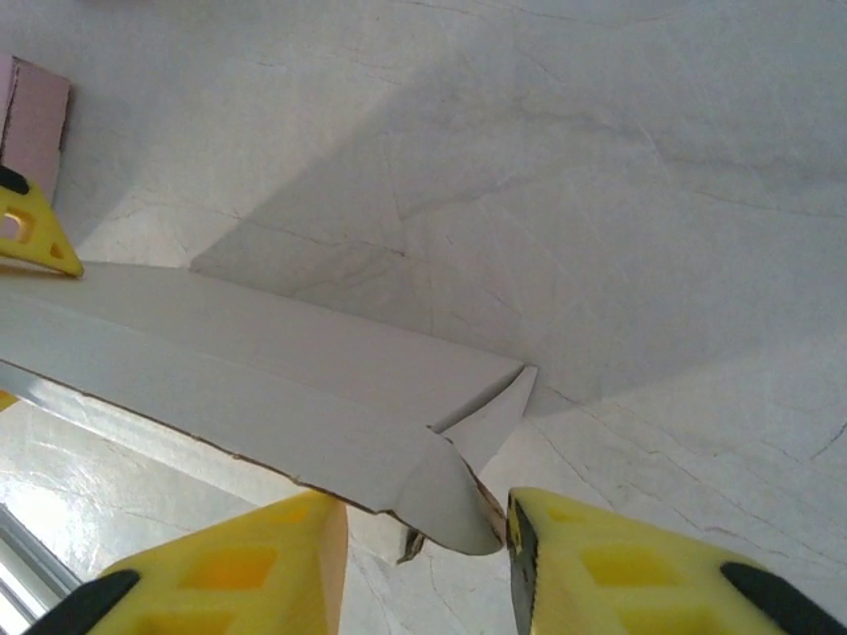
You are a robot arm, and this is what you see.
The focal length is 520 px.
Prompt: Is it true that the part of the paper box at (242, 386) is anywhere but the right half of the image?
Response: yes

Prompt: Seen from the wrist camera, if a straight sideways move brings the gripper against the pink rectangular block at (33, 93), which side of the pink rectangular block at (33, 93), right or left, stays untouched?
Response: left

